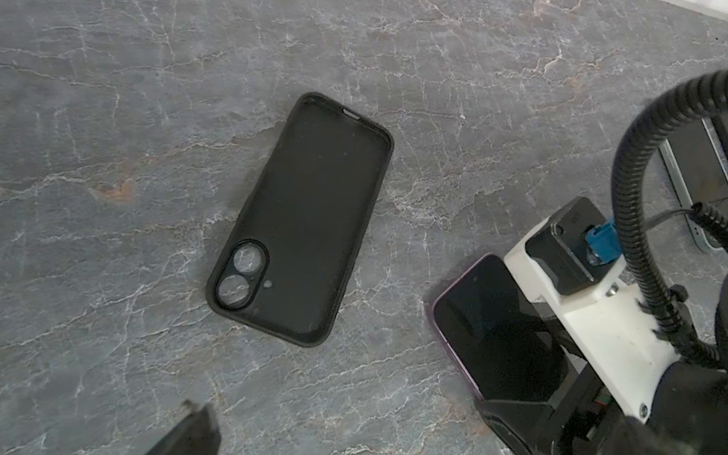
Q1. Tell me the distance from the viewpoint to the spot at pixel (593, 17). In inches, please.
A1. Approx. 17.2 in.

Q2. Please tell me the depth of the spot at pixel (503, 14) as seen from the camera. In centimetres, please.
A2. Approx. 39.7 cm.

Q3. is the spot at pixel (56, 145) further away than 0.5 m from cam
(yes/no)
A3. No.

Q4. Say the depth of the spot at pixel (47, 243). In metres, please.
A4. Approx. 0.250 m.

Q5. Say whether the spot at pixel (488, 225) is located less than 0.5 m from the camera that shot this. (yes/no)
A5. Yes.

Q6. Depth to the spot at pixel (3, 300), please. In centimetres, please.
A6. Approx. 24.0 cm.

